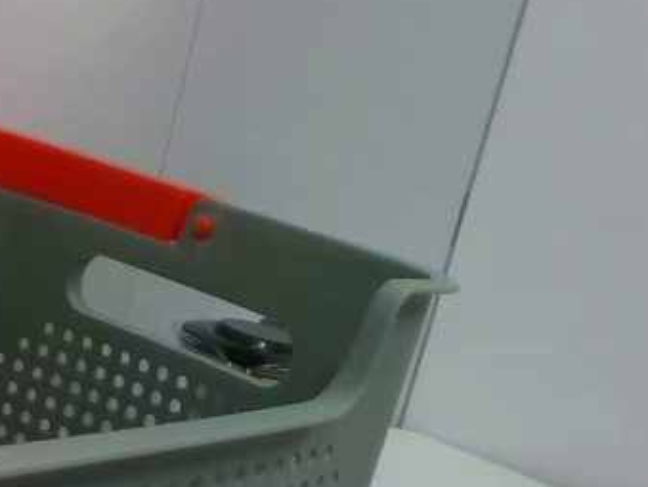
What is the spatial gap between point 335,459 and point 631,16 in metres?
0.649

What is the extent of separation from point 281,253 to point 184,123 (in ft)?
0.722

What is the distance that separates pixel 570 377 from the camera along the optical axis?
92.8 cm

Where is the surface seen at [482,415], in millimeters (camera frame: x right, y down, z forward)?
(131, 143, 959)

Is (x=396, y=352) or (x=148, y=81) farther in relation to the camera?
(x=148, y=81)

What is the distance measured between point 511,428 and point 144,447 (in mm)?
739

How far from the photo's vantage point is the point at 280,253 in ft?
1.453

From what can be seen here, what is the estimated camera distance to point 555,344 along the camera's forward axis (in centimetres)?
93.3

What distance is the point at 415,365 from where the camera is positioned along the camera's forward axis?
98.3 centimetres

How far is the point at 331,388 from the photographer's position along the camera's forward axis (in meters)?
0.328

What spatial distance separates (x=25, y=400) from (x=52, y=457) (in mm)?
281

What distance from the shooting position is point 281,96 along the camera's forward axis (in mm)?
709

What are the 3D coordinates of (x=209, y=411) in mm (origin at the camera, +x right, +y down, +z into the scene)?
(-45, 66, 455)

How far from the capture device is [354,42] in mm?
757

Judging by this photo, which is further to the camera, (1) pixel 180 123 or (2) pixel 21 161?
(1) pixel 180 123

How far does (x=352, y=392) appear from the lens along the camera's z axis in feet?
1.071

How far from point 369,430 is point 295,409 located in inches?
2.47

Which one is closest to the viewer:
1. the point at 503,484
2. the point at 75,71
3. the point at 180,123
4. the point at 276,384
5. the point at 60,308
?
the point at 276,384

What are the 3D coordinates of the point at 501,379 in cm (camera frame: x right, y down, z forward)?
(14.6, 11.1, 95.1)

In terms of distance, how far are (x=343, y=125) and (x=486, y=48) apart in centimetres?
18.9

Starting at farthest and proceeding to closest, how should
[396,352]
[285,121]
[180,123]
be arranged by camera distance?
1. [285,121]
2. [180,123]
3. [396,352]

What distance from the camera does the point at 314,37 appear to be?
719 mm

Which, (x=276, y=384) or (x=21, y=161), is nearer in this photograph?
(x=276, y=384)
